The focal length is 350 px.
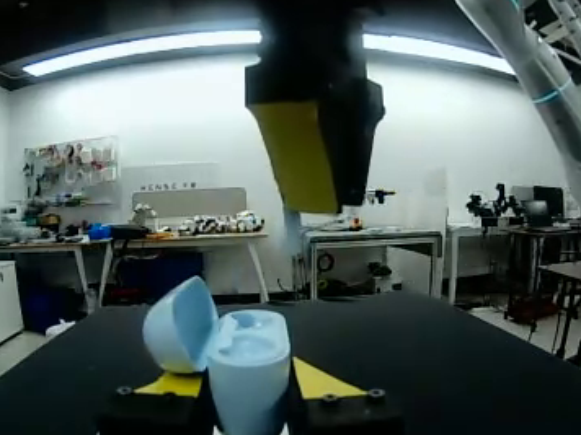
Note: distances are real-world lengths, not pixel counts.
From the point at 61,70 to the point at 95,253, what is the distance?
6.818 feet

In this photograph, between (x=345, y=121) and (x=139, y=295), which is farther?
(x=139, y=295)

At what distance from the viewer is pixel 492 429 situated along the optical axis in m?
0.218

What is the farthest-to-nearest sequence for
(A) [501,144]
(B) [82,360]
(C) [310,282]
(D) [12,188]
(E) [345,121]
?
(A) [501,144] > (D) [12,188] > (C) [310,282] > (B) [82,360] > (E) [345,121]

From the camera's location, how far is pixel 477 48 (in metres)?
2.850

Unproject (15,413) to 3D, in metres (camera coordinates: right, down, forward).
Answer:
(-0.267, 0.193, 0.215)

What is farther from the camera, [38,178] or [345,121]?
[38,178]

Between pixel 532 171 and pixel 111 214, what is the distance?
4.656 meters

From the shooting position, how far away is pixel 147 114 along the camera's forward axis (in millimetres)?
2981

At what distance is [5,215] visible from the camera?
2530mm

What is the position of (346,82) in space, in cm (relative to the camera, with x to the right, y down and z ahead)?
(1.8, -4.1, 9.9)

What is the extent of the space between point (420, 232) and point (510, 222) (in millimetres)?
1270

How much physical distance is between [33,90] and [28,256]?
6.128ft

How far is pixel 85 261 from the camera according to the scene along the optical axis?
106.56 inches

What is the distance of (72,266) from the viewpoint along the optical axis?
8.773 feet

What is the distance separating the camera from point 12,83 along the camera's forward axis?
2.729 metres

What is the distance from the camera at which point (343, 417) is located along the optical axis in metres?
0.069

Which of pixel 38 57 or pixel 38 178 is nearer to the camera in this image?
pixel 38 57

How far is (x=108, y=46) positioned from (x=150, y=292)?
86.54 inches

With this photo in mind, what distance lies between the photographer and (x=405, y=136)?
3231 millimetres

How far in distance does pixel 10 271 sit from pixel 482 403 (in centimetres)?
296.0

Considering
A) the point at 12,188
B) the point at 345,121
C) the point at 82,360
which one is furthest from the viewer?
the point at 12,188

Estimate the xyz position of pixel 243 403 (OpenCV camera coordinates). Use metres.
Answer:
(-0.012, 0.053, 0.087)
